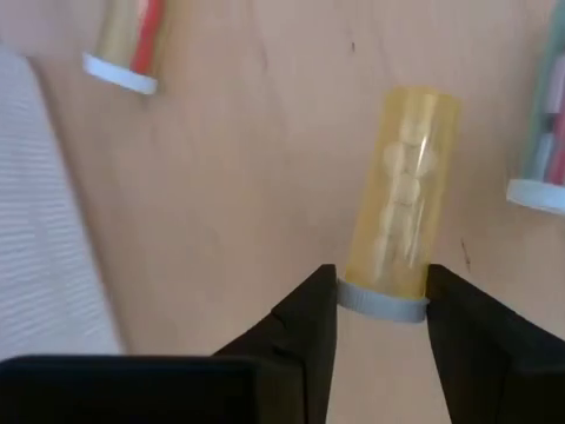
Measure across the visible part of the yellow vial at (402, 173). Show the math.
Real size ≈ 6.3 cm
Edge pixels: (378, 318), (417, 87)
Apparent size = √((417 - 378)² + (318 - 87)²) = 234 px
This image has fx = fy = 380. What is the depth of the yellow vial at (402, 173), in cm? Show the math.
Depth = focal length × real size / apparent size = 380 × 6.3 / 234 = 10.2 cm
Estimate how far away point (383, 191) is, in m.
0.101
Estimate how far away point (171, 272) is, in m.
0.183
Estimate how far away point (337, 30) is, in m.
0.152
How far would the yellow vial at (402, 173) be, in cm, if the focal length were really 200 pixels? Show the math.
Depth = focal length × real size / apparent size = 200 × 6.3 / 234 = 5.4 cm
